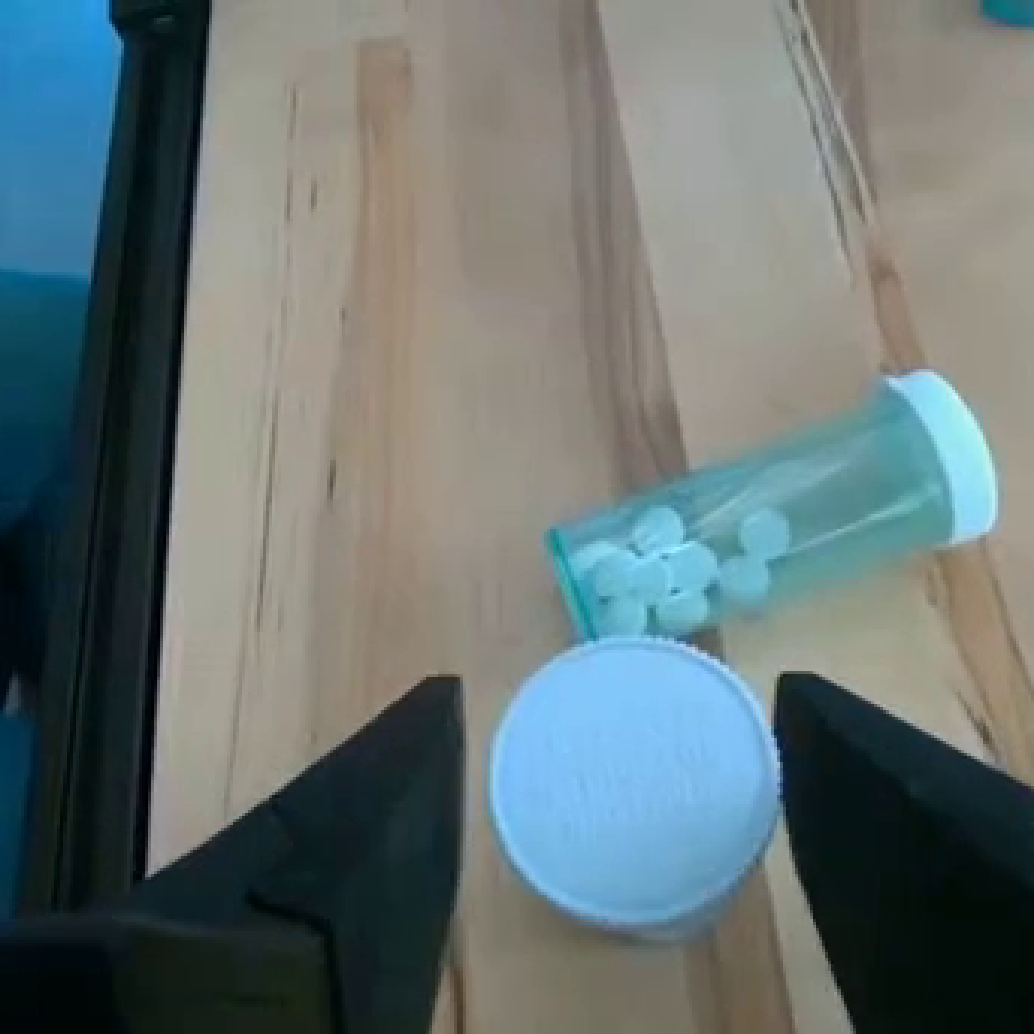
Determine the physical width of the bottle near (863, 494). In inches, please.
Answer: 0.9 in
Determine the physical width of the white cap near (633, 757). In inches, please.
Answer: 1.0 in
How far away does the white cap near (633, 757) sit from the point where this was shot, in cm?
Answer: 8.9 cm
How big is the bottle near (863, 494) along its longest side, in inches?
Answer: 2.5 in
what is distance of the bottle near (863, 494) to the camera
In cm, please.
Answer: 14.3 cm
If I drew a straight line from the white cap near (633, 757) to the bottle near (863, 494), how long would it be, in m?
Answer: 0.071 m
